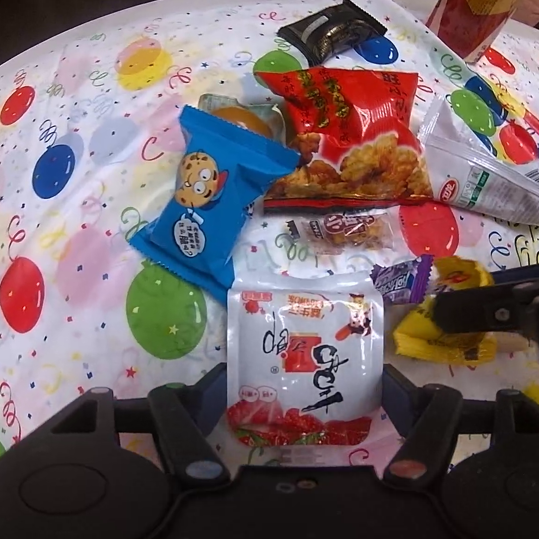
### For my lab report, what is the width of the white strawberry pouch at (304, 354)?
6.7 centimetres.

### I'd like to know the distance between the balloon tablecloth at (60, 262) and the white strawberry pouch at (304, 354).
15.7 centimetres.

